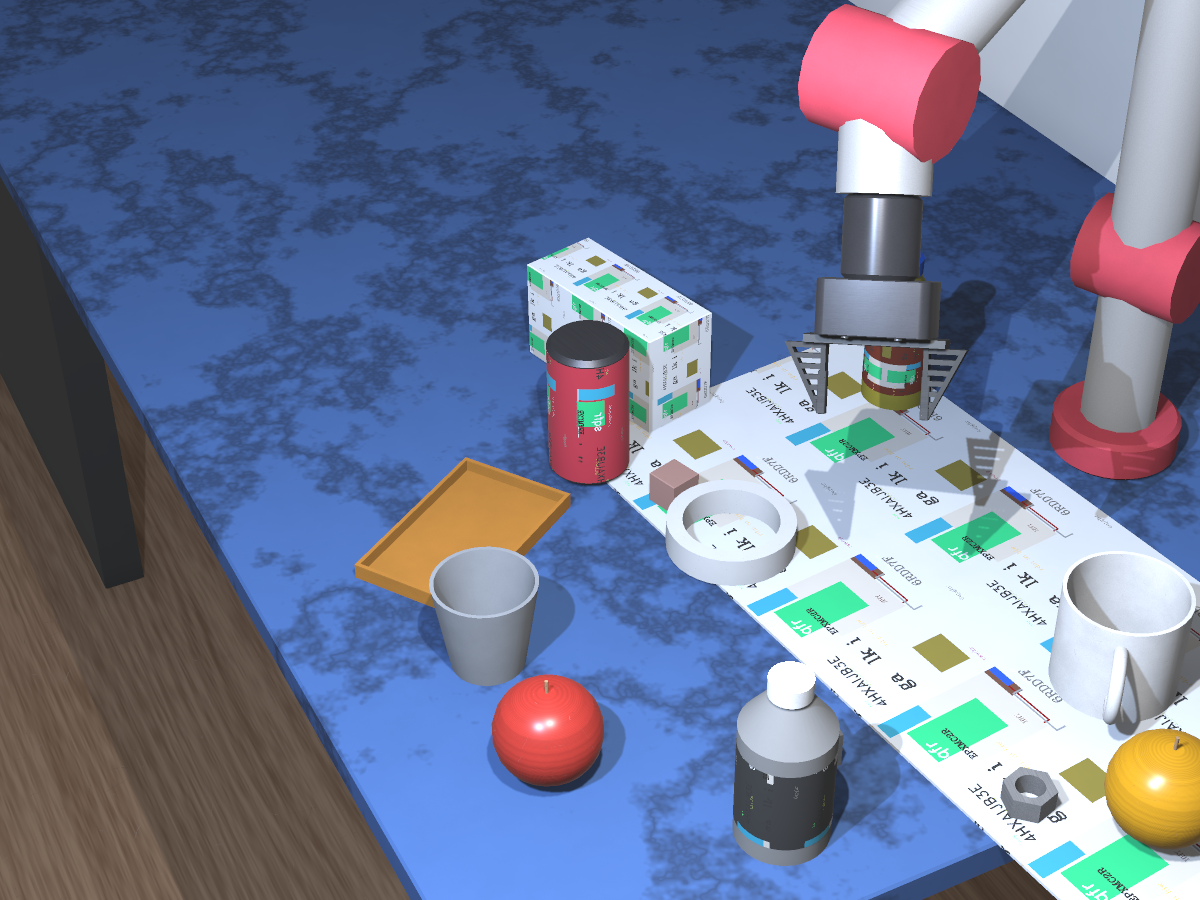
How far is the block at (670, 482) from where the picture was taken? Reply in plain English.
Answer: The block at (670, 482) is at a depth of 1.6 m.
Say whether the mug at (1115, 659) sits closer to the lens than the can at (588, 401) does. Reply YES or NO.
Answer: YES
distance from camera to the cup at (485, 592)? Reply in plain English.
Answer: The cup at (485, 592) sits 1.5 m from the camera.
Is it the case that the point at (519, 833) is closer to the camera than the point at (451, 310)? Reply YES or NO.
Answer: YES
Tell me how far into the scene the point at (921, 78) sits, measured from the camera. Reply in plain English.
Answer: Judging by eye, the point at (921, 78) is 1.2 m from the camera.
Range to the point at (1146, 811)? Reply in plain English.
Answer: Relative to the camera, the point at (1146, 811) sits at a depth of 1.3 m.
What's the distance to the point at (895, 217) from the camera position? Reply in plain English.
Answer: The camera sees the point at (895, 217) at a depth of 1.3 m.
